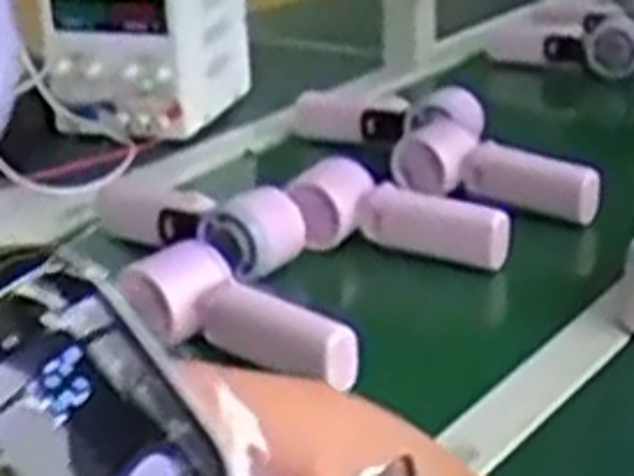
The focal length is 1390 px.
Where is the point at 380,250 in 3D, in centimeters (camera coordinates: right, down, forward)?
(4.7, 0.9, 101.7)

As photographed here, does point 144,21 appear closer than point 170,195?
No

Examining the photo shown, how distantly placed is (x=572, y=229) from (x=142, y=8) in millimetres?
435

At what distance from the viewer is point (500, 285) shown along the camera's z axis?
100.0 centimetres

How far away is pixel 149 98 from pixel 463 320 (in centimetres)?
40.3

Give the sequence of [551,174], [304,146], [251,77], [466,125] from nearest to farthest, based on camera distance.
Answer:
[551,174] → [466,125] → [304,146] → [251,77]

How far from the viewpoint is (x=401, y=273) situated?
1021 millimetres

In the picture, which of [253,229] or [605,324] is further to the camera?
[253,229]

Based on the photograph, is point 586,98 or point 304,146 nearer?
point 304,146

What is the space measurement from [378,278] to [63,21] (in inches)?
16.57

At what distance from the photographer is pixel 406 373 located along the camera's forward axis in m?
1.07

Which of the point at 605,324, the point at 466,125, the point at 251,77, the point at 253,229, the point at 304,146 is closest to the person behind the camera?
the point at 605,324

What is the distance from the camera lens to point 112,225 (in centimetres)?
103.8

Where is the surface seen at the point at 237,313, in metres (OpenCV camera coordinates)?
(-0.047, 0.045, 0.826)

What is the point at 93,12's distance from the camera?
1259 millimetres

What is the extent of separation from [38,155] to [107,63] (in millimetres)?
114

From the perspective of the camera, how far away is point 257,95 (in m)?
1.46

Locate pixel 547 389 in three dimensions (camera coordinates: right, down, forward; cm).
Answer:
(12.8, 8.4, 76.5)

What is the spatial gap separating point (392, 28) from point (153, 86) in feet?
1.42

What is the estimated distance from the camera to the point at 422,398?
1.08 m

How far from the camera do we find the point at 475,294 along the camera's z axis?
1.01 metres

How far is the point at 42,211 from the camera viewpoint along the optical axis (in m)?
1.09

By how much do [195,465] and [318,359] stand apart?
2.089 feet
